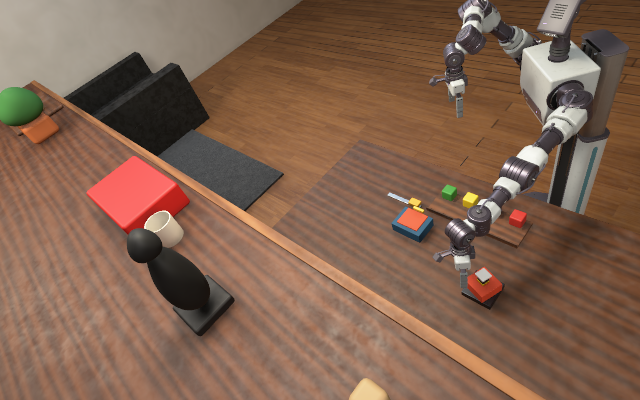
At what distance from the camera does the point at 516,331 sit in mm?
1339

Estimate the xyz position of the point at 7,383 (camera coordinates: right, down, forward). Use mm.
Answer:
(-1084, 636, 1371)

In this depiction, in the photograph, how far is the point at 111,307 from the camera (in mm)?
1471

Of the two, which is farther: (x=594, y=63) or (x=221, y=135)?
(x=221, y=135)

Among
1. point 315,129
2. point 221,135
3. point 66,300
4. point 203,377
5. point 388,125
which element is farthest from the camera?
point 221,135

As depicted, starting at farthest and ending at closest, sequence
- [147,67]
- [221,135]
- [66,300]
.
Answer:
1. [147,67]
2. [221,135]
3. [66,300]

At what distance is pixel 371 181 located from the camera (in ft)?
6.541

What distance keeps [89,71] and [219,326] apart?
14.018 ft

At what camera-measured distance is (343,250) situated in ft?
5.773

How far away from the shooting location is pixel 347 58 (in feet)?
14.941

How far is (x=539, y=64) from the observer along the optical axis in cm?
149.8

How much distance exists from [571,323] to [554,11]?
1.054 m

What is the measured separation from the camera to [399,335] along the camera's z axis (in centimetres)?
110.5

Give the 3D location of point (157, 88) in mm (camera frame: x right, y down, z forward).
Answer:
(-1634, -1121, 3973)

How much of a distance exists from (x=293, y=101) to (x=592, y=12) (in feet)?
10.011

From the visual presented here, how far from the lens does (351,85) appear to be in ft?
13.627

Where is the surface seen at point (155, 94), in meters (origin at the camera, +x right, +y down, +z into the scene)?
(-1.657, -1.062, 3.981)

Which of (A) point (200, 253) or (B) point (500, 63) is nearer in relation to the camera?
(A) point (200, 253)

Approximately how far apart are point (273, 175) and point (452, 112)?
5.419 ft

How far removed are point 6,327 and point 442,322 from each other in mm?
1680

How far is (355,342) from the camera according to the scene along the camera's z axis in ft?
3.694

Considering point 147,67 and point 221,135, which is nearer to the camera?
point 221,135

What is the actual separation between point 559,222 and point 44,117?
2948 mm
